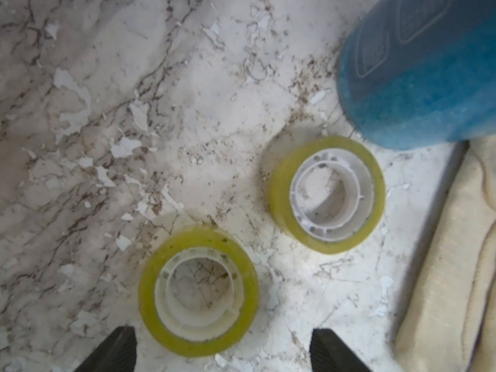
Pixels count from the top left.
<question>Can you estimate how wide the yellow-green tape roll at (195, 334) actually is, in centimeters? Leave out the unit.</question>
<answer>5.0</answer>
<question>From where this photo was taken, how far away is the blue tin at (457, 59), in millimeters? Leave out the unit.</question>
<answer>66</answer>
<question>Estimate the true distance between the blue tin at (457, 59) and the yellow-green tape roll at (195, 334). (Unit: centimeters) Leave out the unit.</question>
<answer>12.3</answer>
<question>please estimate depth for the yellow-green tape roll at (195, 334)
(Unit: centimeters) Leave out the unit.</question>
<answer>10.7</answer>
